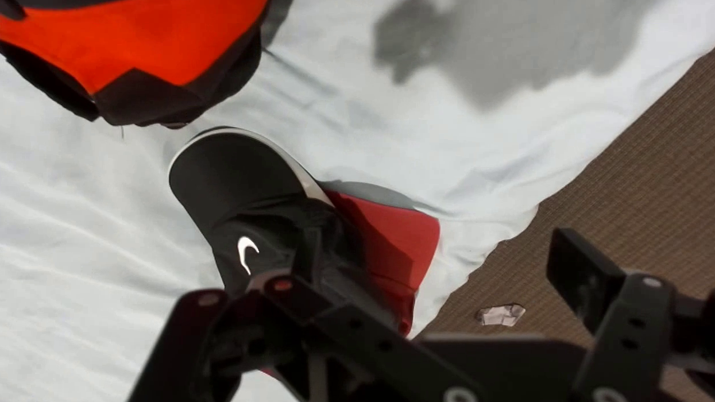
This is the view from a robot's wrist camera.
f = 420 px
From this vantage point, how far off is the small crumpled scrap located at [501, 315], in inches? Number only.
61.3
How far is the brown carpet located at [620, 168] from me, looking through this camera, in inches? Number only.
48.1
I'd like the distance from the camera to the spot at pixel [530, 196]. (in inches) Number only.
14.1
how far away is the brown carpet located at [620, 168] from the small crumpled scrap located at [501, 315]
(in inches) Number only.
26.0
